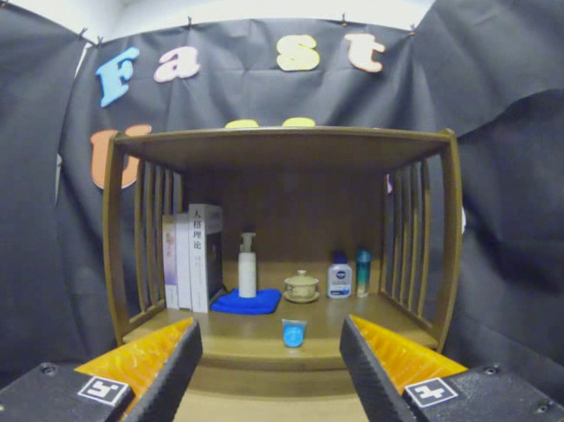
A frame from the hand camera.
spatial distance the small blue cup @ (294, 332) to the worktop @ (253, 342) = 0.073 meters
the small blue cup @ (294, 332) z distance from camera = 0.403 meters
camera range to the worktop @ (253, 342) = 0.412 meters
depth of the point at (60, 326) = 0.754 meters
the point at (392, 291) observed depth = 0.587 meters
